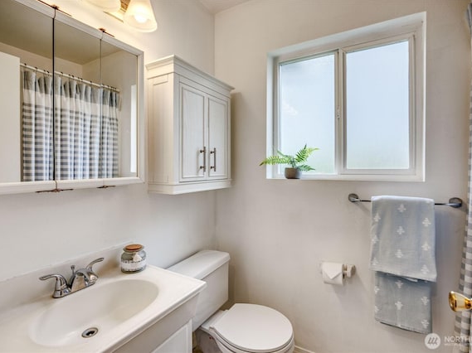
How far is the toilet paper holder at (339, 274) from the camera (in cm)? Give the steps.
Endpoints: (320, 269), (355, 273)
True size ~ 21.2 cm
Apparent size = sqrt((355 - 320)**2 + (273 - 269)**2) = 35 px
Focal length ~ 240 px
Depth = focal length * true size / apparent size = 240 * 21.2 / 35 = 145.4 cm
